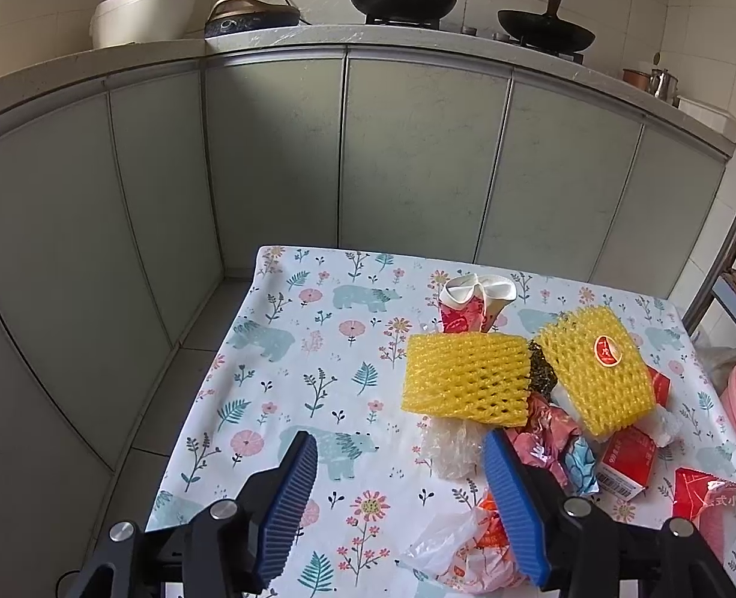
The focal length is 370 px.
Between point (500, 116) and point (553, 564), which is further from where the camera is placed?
point (500, 116)

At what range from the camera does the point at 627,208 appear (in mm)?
874

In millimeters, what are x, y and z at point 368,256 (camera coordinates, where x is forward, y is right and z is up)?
(396, 1, 46)

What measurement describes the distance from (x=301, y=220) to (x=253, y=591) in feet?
3.35

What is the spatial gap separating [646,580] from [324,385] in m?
0.25

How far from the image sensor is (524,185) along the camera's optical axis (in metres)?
0.90

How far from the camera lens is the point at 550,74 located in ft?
2.31

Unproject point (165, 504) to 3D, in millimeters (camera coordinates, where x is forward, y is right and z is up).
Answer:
(177, -129, -120)

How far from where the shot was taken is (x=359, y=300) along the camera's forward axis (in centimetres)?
35.5

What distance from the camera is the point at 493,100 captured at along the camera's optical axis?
77.6cm

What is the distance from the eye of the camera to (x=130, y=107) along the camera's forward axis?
54.9 centimetres

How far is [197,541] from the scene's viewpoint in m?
0.06

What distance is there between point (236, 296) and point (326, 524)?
3.258ft

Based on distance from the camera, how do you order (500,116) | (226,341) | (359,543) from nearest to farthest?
(359,543) → (226,341) → (500,116)

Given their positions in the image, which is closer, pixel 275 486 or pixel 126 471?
pixel 275 486

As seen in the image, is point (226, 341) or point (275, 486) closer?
point (275, 486)

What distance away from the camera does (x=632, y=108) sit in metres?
0.70

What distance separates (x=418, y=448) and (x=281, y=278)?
0.22 metres

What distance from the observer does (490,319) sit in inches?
9.49

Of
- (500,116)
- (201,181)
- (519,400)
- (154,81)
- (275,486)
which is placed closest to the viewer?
(275,486)

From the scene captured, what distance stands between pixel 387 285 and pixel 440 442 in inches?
7.86

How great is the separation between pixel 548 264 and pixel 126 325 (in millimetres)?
1126

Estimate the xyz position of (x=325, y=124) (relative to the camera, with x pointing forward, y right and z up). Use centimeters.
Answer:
(85.7, -11.4, 44.0)
